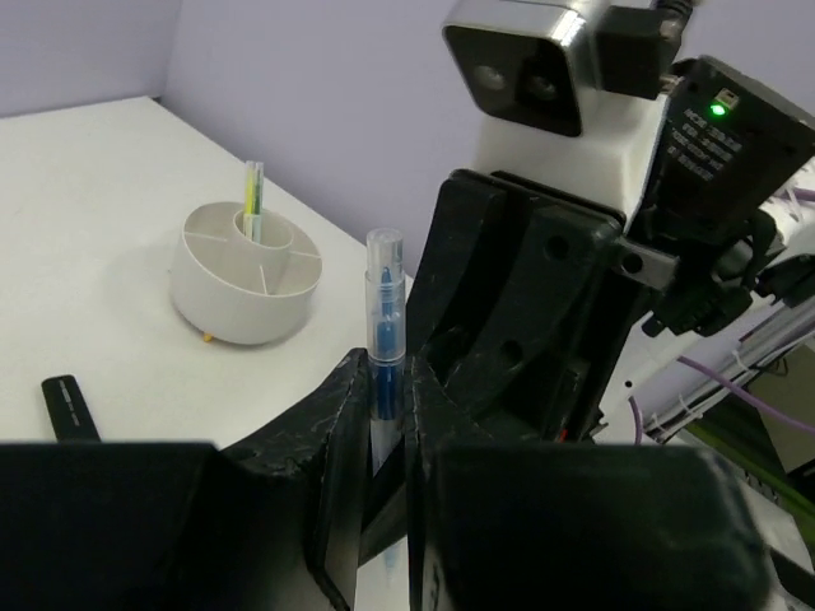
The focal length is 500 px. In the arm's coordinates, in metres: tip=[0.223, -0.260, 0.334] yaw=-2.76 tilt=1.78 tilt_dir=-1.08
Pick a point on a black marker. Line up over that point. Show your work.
Black marker: at (70, 405)
Where the gripper would land: below the image
Gap right in the image ≈ -0.142 m
Gap up in the image ≈ 0.161 m
Image right, in the arm's axes = (cos(yaw), sin(yaw)) = (cos(-2.76), sin(-2.76)) = (-0.928, -0.372)
Image up, in the arm's axes = (-sin(yaw), cos(yaw)) = (0.372, -0.928)
Move = gap right × image right + gap up × image up = -0.142 × (-0.928, -0.372) + 0.161 × (0.372, -0.928) = (0.192, -0.097) m
Target = tip + move = (0.223, -0.260) + (0.192, -0.097) = (0.415, -0.357) m
Length of the move = √(0.192² + (-0.097)²) = 0.215 m
Lined up before the move (within 0.02 m)? 0.215 ≥ 0.02, so no
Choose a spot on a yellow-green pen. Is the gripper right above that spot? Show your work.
Yellow-green pen: at (252, 194)
Where the gripper would land: below the image
Gap right in the image ≈ -0.085 m
Gap up in the image ≈ 0.362 m
Image right, in the arm's axes = (cos(yaw), sin(yaw)) = (cos(-2.76), sin(-2.76)) = (-0.928, -0.372)
Image up, in the arm's axes = (-sin(yaw), cos(yaw)) = (0.372, -0.928)
Move = gap right × image right + gap up × image up = -0.085 × (-0.928, -0.372) + 0.362 × (0.372, -0.928) = (0.214, -0.304) m
Target = tip + move = (0.223, -0.260) + (0.214, -0.304) = (0.437, -0.564) m
Length of the move = √(0.214² + (-0.304)²) = 0.372 m
Lined up (within 0.02 m)? 0.372 ≥ 0.02, so no
